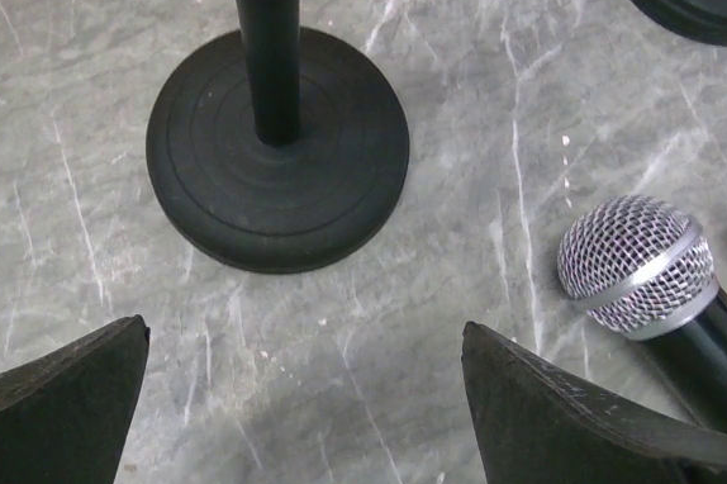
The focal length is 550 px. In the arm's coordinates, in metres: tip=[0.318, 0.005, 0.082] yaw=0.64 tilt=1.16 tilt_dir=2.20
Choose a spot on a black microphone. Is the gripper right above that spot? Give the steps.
Black microphone: pixel (633, 252)
Going straight down, the gripper lands at: (304, 362)
Offset right in the image ≈ 0.114 m
Offset up in the image ≈ 0.034 m
Image right, in the arm's axes = (cos(yaw), sin(yaw)) = (cos(0.64), sin(0.64)) = (0.802, 0.597)
Image up, in the arm's axes = (-sin(yaw), cos(yaw)) = (-0.597, 0.802)
Move = offset right × image right + offset up × image up = 0.114 × (0.802, 0.597) + 0.034 × (-0.597, 0.802) = (0.071, 0.095) m
New position = tip + move = (0.318, 0.005) + (0.071, 0.095) = (0.389, 0.100) m
Distance to move = √(0.071² + 0.095²) = 0.119 m
Lined up (within 0.02 m)? 0.119 ≥ 0.02, so no
